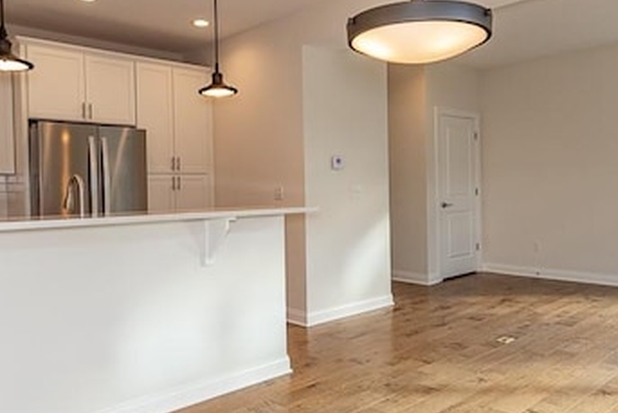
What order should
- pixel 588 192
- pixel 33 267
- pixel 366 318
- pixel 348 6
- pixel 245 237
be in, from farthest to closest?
pixel 588 192 → pixel 366 318 → pixel 348 6 → pixel 245 237 → pixel 33 267

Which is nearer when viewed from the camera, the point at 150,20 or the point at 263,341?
the point at 263,341

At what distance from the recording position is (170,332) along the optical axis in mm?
3123

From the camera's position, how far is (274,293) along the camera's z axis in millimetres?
3618

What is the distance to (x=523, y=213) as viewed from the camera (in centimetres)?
689

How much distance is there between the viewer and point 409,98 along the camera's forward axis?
658 cm

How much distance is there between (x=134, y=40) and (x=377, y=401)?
4.42m

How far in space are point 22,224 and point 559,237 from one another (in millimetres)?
5888

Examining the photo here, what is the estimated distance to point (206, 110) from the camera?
5.65 metres

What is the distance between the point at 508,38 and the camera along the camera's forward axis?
18.6ft

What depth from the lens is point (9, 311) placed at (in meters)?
2.60

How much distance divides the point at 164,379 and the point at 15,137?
274cm

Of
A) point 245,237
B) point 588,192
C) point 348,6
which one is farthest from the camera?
point 588,192

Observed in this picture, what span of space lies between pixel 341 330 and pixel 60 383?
238cm

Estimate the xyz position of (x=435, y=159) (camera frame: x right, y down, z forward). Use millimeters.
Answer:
(1526, -565, 6559)

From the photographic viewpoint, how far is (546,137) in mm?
6605

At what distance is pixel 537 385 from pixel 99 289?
252 cm

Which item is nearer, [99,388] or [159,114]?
[99,388]

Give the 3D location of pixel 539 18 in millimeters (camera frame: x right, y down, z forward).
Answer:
(2152, -1744, 4972)

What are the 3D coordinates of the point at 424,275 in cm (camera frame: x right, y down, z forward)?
(139, 81, 658)

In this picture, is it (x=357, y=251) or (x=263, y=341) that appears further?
(x=357, y=251)

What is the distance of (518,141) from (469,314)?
287cm

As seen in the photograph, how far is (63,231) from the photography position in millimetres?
2773
